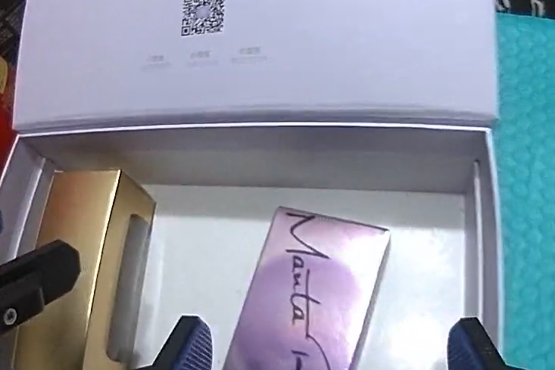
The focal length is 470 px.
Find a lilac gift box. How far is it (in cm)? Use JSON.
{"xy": [291, 362], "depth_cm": 17.2}
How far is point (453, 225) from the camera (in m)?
0.198
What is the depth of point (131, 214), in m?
0.201
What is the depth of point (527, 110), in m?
0.214
